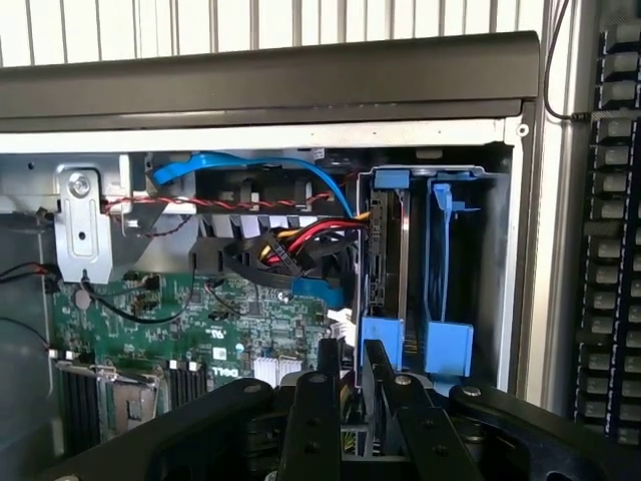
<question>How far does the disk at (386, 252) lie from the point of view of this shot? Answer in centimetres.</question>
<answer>20.0 cm</answer>
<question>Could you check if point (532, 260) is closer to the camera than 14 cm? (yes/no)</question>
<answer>no</answer>
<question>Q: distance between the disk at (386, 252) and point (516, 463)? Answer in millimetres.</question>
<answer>122 mm</answer>
